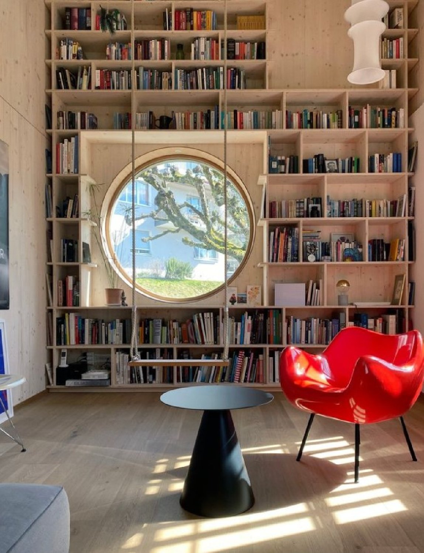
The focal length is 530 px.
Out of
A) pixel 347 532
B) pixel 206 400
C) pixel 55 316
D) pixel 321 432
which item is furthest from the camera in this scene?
pixel 55 316

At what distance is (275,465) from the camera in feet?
9.77

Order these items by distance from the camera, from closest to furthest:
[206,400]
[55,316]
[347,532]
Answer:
[347,532] < [206,400] < [55,316]

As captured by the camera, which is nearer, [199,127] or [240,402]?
[240,402]

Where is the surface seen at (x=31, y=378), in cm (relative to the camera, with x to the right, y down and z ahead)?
(-163, 92, 474)

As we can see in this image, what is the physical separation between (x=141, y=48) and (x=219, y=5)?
0.88 metres

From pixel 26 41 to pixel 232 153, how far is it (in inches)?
88.7

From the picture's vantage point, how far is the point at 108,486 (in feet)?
8.75

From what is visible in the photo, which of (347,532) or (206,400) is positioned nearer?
(347,532)

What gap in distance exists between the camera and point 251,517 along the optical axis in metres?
2.29

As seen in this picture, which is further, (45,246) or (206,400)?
(45,246)

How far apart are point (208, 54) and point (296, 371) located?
3.46 m

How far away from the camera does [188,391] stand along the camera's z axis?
2.77m

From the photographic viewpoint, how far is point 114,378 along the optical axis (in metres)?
5.16

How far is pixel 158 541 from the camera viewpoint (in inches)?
81.8

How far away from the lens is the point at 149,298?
18.4 feet

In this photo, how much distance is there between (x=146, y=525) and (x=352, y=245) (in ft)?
12.3

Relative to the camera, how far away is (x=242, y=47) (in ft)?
17.2

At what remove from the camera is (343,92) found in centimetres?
516

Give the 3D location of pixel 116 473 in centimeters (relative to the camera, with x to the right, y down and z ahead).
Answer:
(-52, 107, 287)

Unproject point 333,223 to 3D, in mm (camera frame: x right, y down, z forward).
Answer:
(1243, -538, 5391)

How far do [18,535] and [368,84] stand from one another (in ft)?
17.2

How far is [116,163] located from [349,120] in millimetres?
2449
